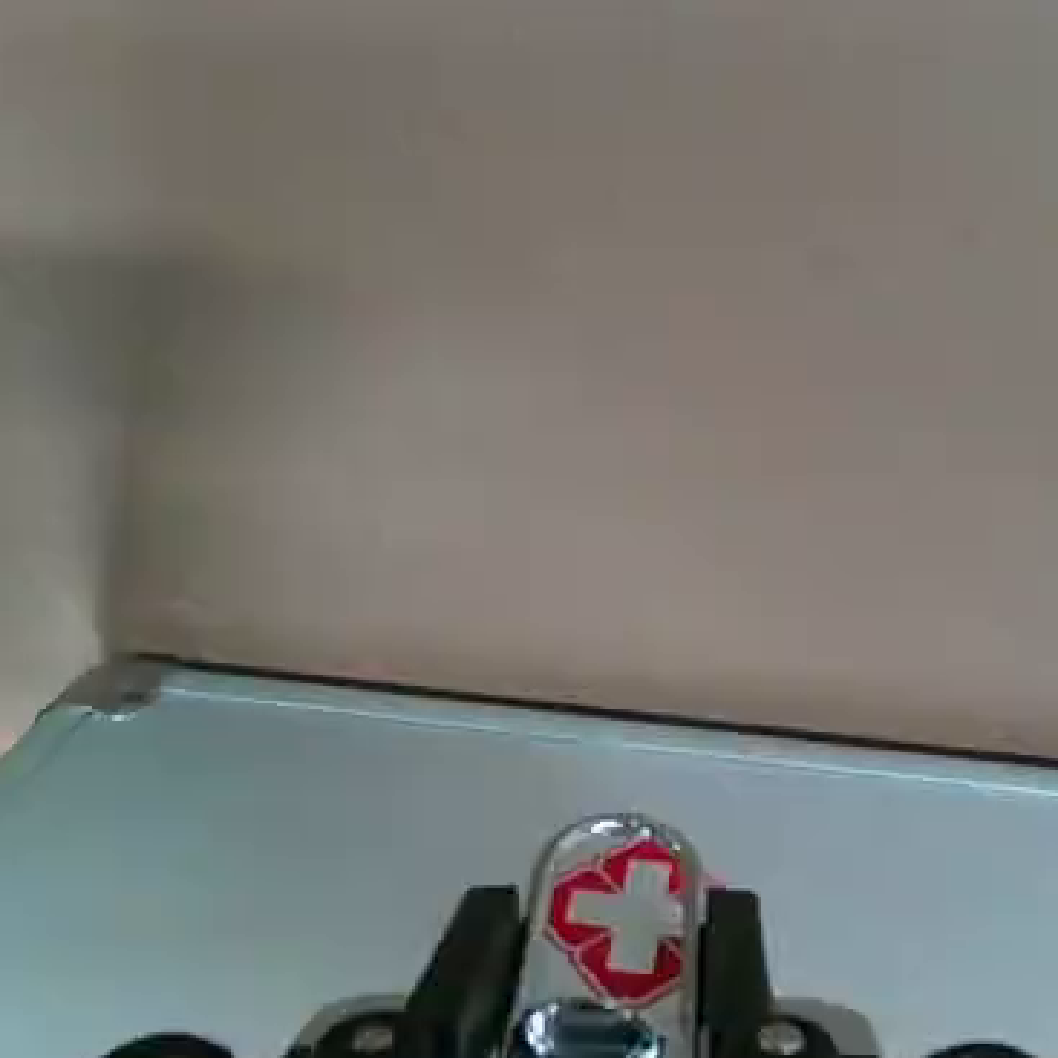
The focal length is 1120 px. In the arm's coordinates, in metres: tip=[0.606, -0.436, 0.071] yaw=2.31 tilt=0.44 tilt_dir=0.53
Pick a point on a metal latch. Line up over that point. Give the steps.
Metal latch: pixel (624, 921)
Spot straight below the gripper: (614, 949)
Offset right in the picture ≈ 0.000 m
Offset up in the picture ≈ -0.003 m
Picture right, in the arm's axes = (cos(yaw), sin(yaw)) = (cos(2.31), sin(2.31)) = (-0.674, 0.739)
Picture up, in the arm's axes = (-sin(yaw), cos(yaw)) = (-0.739, -0.674)
Move = offset right · picture right + offset up · picture up = 0.000 · (-0.674, 0.739) + (-0.003) · (-0.739, -0.674) = (0.002, 0.002) m
New position = tip + move = (0.606, -0.436) + (0.002, 0.002) = (0.608, -0.434) m
Distance to move = √(0.002² + 0.002²) = 0.003 m
Already lined up (within 0.02 m)? 0.003 < 0.02, so yes
